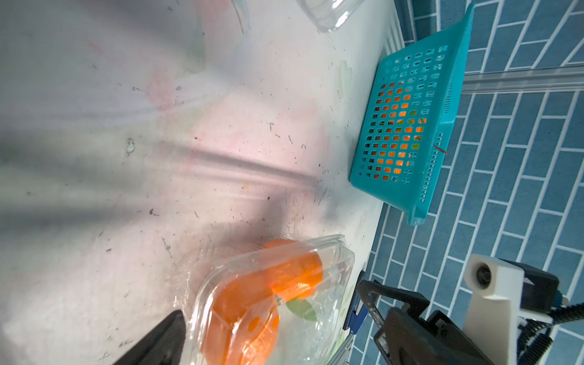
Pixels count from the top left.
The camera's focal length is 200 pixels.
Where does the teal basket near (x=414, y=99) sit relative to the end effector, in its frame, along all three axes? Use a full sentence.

Seen from the gripper's frame, the fingertips reach the teal basket by moving 6.9 in right, 2.8 in up and 9.3 in forward.

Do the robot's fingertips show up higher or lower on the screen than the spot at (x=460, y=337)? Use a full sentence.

In the photo, the robot's fingertips appear higher than the spot at (x=460, y=337).

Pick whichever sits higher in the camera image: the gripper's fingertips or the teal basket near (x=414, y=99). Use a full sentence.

In the camera image, the teal basket near (x=414, y=99) appears higher than the gripper's fingertips.

